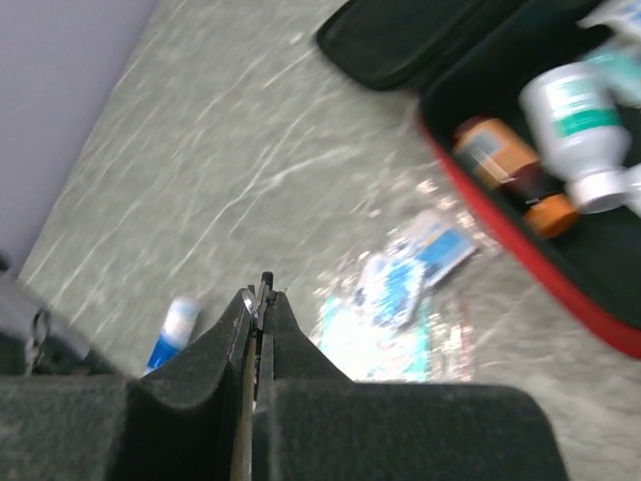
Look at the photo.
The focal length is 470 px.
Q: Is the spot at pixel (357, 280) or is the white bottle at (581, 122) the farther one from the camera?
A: spot at pixel (357, 280)
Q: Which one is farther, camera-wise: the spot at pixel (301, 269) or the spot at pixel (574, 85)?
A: spot at pixel (301, 269)
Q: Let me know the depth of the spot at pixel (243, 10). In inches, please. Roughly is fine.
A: 24
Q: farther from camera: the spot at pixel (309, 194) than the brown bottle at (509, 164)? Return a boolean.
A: true
